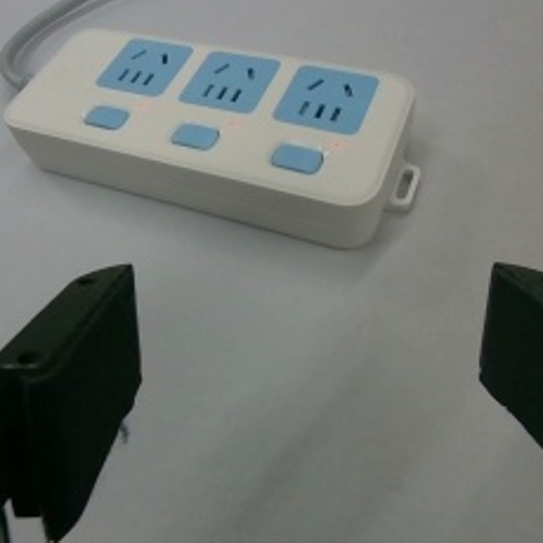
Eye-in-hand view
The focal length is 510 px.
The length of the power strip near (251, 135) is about 178 mm.
